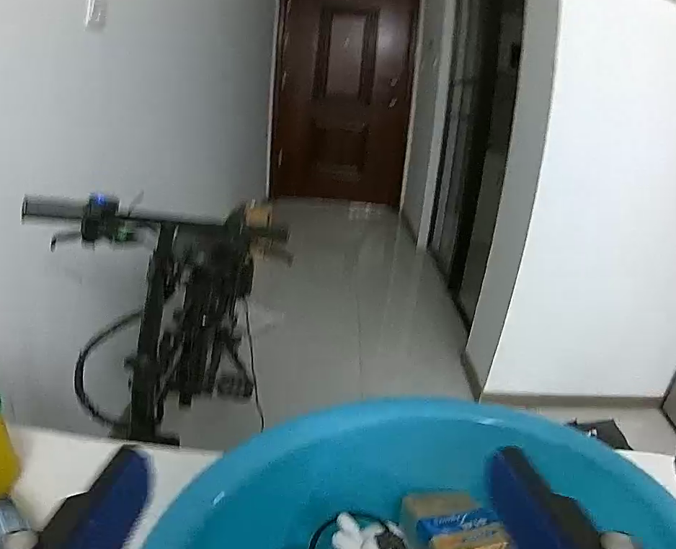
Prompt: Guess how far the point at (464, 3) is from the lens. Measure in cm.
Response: 240.0 cm

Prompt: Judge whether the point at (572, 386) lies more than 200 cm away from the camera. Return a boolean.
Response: False

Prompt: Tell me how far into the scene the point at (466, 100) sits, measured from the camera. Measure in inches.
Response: 92.8 in

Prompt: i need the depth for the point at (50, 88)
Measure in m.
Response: 0.772 m

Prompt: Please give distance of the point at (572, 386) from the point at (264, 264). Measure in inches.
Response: 71.6 in

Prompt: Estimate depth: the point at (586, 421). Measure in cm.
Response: 151.7 cm

